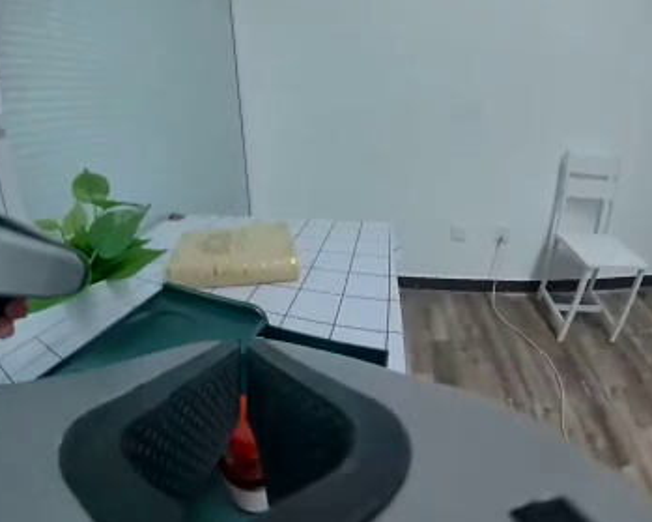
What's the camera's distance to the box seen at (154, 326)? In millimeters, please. 257 millimeters.
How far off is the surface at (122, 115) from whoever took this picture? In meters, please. 0.523 meters.
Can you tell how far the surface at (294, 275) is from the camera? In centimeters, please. 47.0 centimeters.
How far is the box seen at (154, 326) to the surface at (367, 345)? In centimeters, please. 24.4 centimeters.
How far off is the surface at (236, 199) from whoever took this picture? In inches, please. 49.7 inches.
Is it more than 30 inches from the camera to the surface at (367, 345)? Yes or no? No.
